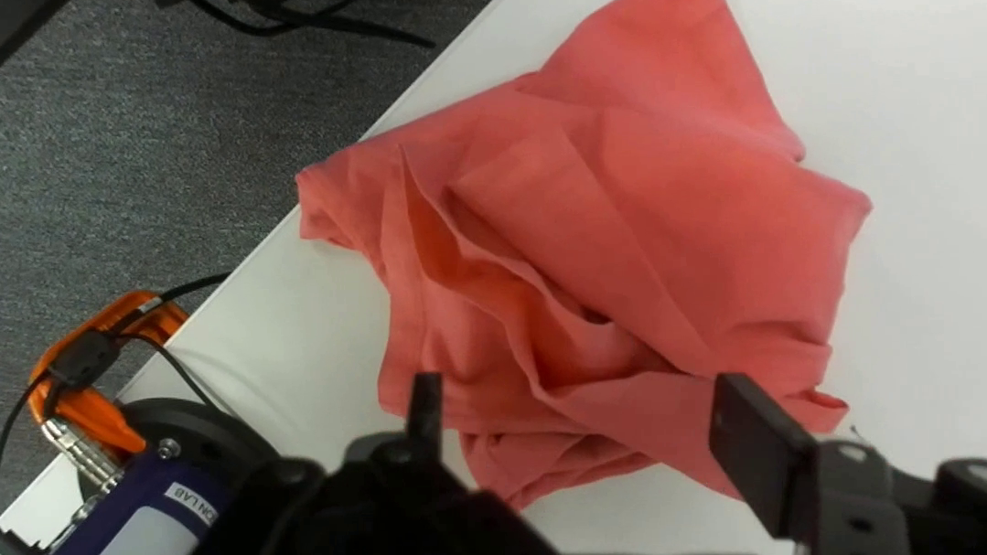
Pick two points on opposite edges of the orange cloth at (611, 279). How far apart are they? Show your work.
Physical size ≈ 19.8 cm
Endpoints: (382, 405), (809, 171)
Apparent size = √((809 - 382)² + (405 - 171)²) = 487 px
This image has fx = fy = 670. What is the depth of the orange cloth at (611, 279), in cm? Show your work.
Distance from the camera = focal length × physical size / apparent size = 670 × 19.8 / 487 = 27.2 cm
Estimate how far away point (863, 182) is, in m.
0.321
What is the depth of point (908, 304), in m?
0.344
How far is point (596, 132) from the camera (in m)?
0.255
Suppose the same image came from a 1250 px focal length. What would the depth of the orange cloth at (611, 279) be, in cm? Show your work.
Distance from the camera = focal length × physical size / apparent size = 1250 × 19.8 / 487 = 50.8 cm
